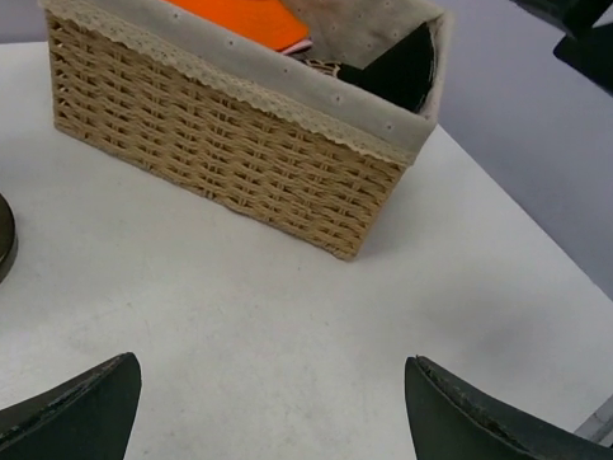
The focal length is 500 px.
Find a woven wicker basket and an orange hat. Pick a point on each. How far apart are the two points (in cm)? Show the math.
Woven wicker basket: at (283, 174), depth ≈ 48.1 cm
Orange hat: at (263, 20), depth ≈ 48.1 cm
Gap in the image plane ≈ 15.1 cm
Depth gap = 48.1 - 48.1 = 0.0 cm
Straight-line distance = sqrt(gap in the image plane^2 + depth gap^2) = sqrt(15.1^2 + 0.0^2) = 15.1 cm
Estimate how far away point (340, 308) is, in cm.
50.7
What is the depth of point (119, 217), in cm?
48.5
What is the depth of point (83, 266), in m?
0.443
